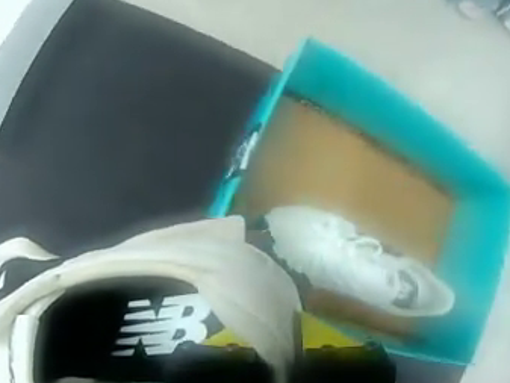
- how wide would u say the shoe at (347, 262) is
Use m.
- about 0.079 meters
